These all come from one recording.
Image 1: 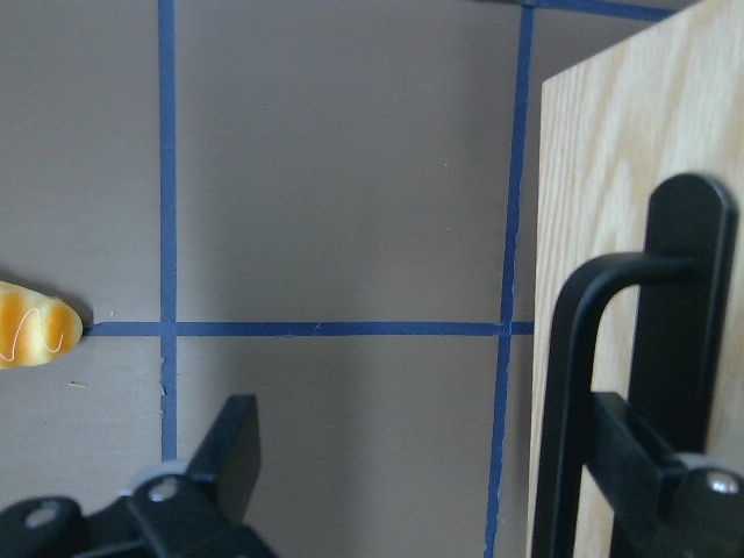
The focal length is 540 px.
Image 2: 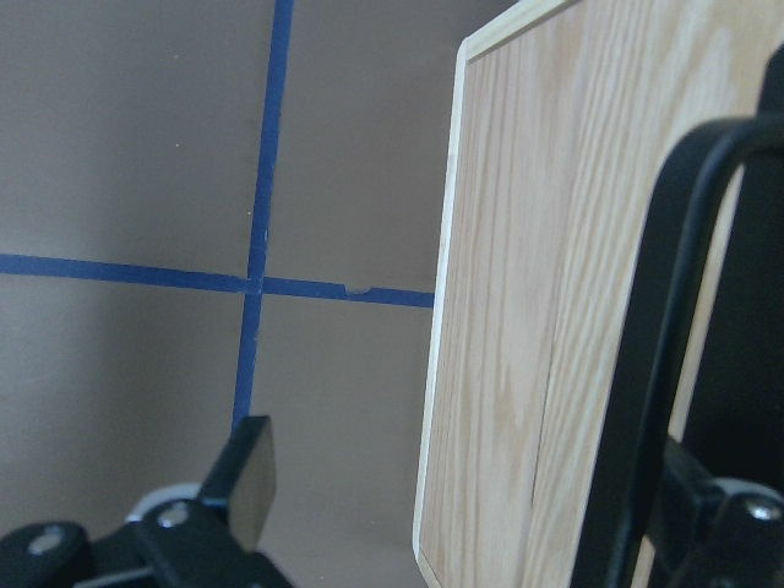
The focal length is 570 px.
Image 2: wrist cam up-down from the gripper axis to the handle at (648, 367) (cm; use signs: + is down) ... -3.3
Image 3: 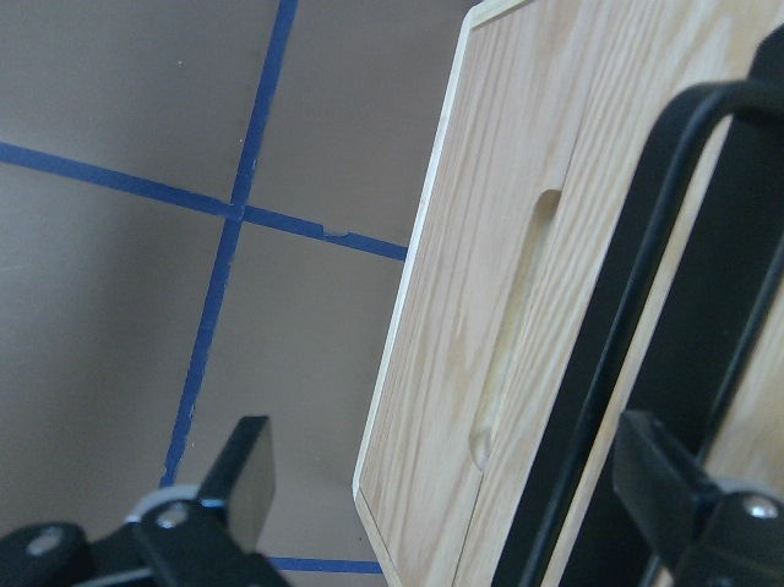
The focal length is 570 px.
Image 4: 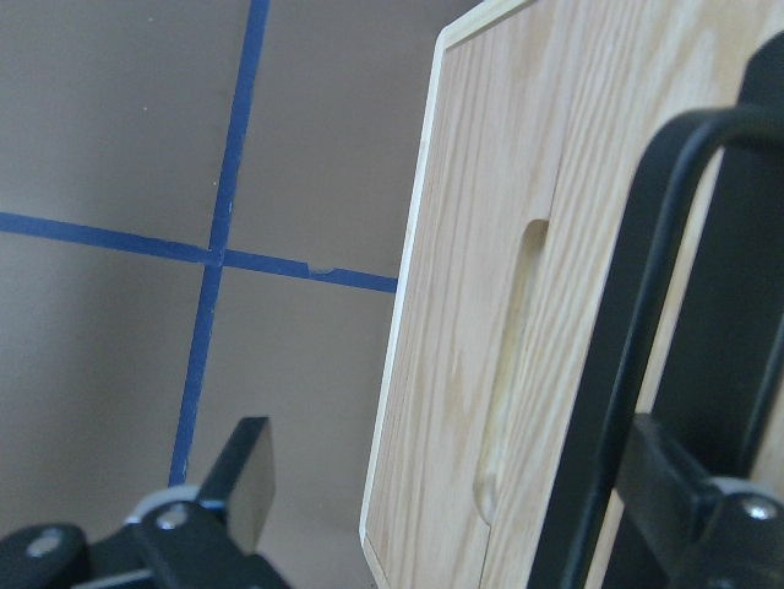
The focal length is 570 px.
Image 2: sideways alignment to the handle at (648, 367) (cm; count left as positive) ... -3.8
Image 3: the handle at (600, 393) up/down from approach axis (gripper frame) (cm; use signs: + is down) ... -1.9
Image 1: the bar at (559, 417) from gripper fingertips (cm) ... 3.9
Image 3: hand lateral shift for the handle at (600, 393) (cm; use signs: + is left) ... -3.6
